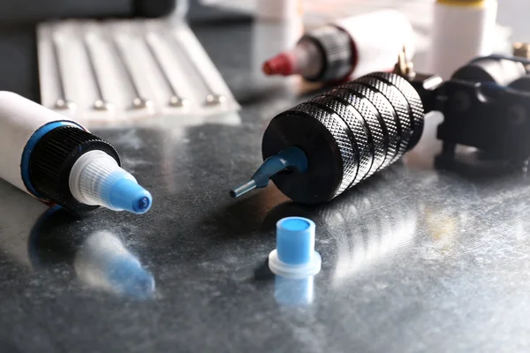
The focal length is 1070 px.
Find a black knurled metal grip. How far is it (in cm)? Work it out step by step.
Position in the image: (345, 134)
Edge pixels: (273, 176), (418, 95)
Span in pixels = sqrt((418 - 273)**2 + (176 - 95)**2) = 166 px
Actual span ~ 4.6 cm
Depth = focal length * actual span / span in pixels = 1070 * 4.6 / 166 = 29.7 cm
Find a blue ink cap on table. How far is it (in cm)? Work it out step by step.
Position in the image: (295, 249)
Edge pixels: (294, 276), (296, 217)
Span in pixels = sqrt((296 - 294)**2 + (276 - 217)**2) = 59 px
Actual span ~ 1.5 cm
Depth = focal length * actual span / span in pixels = 1070 * 1.5 / 59 = 27.2 cm
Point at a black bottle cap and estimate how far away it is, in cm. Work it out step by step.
Position in the image: (62, 162)
Edge pixels: (45, 199), (80, 129)
Span in pixels = sqrt((80 - 45)**2 + (199 - 129)**2) = 78 px
Actual span ~ 2.1 cm
Depth = focal length * actual span / span in pixels = 1070 * 2.1 / 78 = 28.8 cm
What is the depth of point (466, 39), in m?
0.39
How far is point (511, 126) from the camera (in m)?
0.33
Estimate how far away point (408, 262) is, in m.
0.28
